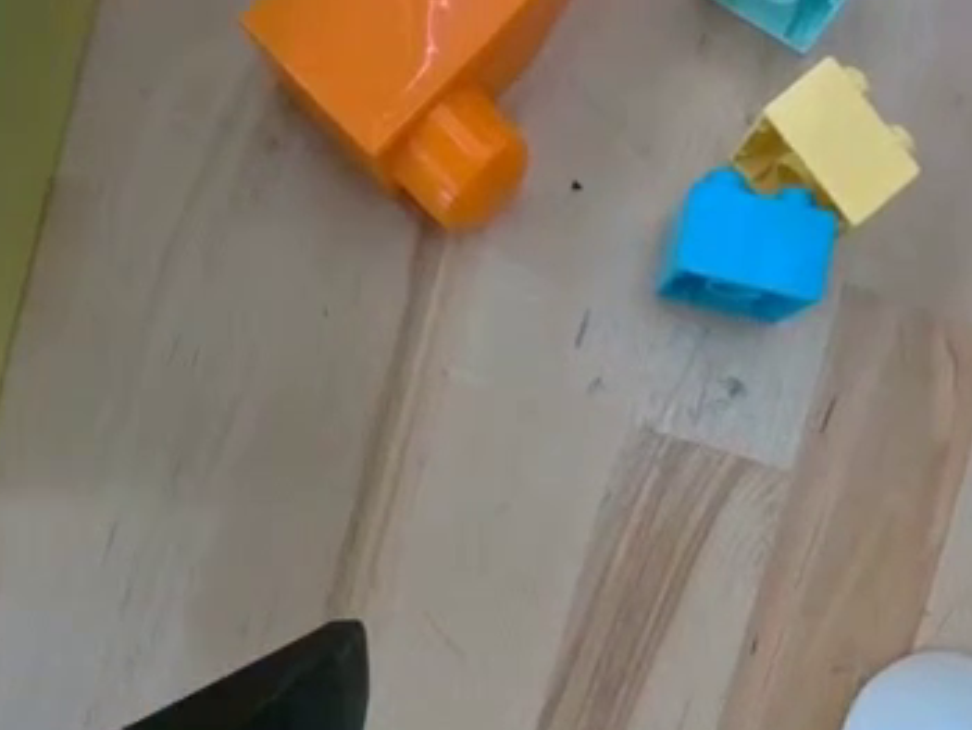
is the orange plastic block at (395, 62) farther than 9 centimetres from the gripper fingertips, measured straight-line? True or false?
True.
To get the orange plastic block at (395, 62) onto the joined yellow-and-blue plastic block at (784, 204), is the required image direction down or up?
Down.
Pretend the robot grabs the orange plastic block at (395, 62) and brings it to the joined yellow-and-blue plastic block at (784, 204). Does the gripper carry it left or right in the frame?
Right.
